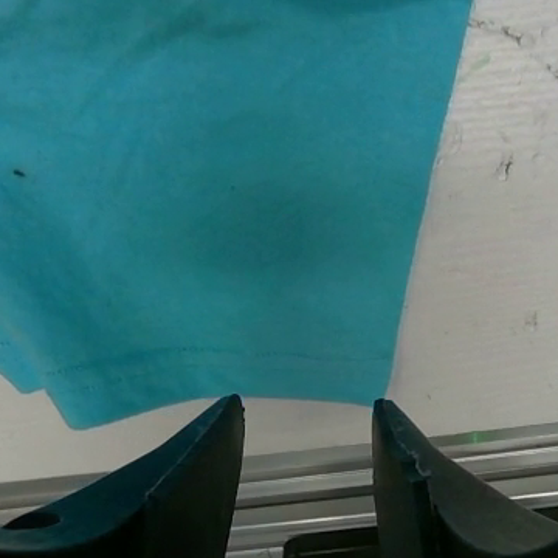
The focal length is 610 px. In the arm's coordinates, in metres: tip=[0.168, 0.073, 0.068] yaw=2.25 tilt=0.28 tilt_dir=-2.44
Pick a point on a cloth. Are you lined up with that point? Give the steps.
Cloth: at (143, 179)
Spot straight below the gripper: (314, 296)
Offset right in the image: about -0.048 m
Offset up in the image: about 0.040 m
Image right, in the arm's axes = (cos(yaw), sin(yaw)) = (cos(2.25), sin(2.25)) = (-0.628, 0.778)
Image up, in the arm's axes = (-sin(yaw), cos(yaw)) = (-0.778, -0.628)
Move = offset right * image right + offset up * image up = -0.048 * (-0.628, 0.778) + 0.040 * (-0.778, -0.628) = (-0.001, -0.062) m
New position = tip + move = (0.168, 0.073) + (-0.001, -0.062) = (0.167, 0.011) m
Distance to move = sqrt((-0.001)^2 + (-0.062)^2) = 0.062 m
Lined up (within 0.02 m)? 0.062 >= 0.02, so no
